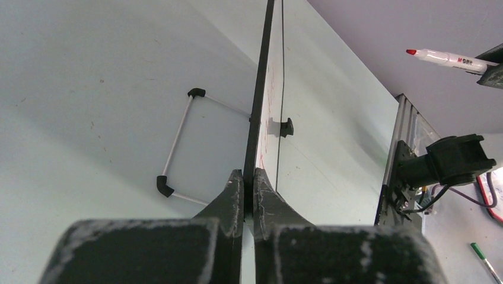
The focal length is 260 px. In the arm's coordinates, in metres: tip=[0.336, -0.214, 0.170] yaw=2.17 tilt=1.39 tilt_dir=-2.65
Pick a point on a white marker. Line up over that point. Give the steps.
White marker: at (470, 64)
Going straight down, the gripper lands at: (174, 222)
Gap right in the picture: about 0.147 m
Gap up in the picture: about 0.091 m
Picture right, in the arm's axes = (cos(yaw), sin(yaw)) = (cos(2.17), sin(2.17)) = (-0.564, 0.826)
Picture up, in the arm's axes = (-sin(yaw), cos(yaw)) = (-0.826, -0.564)
Move = gap right * picture right + gap up * picture up = 0.147 * (-0.564, 0.826) + 0.091 * (-0.826, -0.564) = (-0.158, 0.070) m
Target = tip + move = (0.336, -0.214) + (-0.158, 0.070) = (0.178, -0.144) m
Distance to move = sqrt((-0.158)^2 + 0.070^2) = 0.173 m
Already lined up (within 0.02 m)? 0.173 >= 0.02, so no
